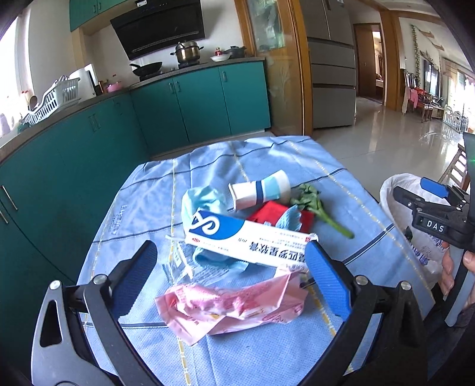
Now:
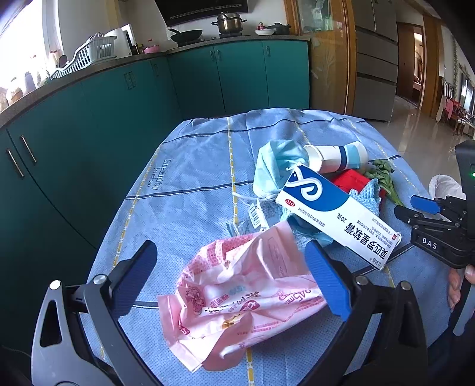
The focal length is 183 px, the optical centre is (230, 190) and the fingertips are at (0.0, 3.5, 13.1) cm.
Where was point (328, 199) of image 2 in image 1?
[226, 229]
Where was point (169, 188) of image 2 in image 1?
[124, 232]
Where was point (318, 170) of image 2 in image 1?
[234, 208]
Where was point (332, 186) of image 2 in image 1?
[230, 219]
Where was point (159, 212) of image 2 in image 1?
[117, 253]
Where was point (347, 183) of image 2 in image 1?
[265, 215]
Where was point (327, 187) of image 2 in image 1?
[224, 221]
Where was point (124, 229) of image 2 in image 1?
[93, 269]
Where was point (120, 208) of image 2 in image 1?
[89, 252]
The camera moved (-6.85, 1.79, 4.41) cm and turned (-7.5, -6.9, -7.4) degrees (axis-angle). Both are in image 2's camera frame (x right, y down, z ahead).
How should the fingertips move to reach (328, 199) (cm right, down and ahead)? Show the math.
Same point in image 1: (226, 229)
Lens distortion: too large to triangulate
Estimated depth ≈ 13.8 cm
Right of the camera ≈ 8.3 cm
Down from the camera ≈ 0.7 cm
Offset = (right, down, depth) − fingertips = (8.3, 0.7, 13.8) − (0.0, 3.5, 13.1) = (8.3, -2.8, 0.7) cm
Is that point where the fingertips would close? no
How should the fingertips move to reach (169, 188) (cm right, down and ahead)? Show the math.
Same point in image 1: (124, 232)
Lens distortion: too large to triangulate
Estimated depth ≈ 27.0 cm
Right of the camera ≈ -9.4 cm
Down from the camera ≈ -0.3 cm
Offset = (right, down, depth) − fingertips = (-9.4, -0.3, 27.0) − (0.0, 3.5, 13.1) = (-9.4, -3.8, 13.9) cm
Is that point where the fingertips would close? no
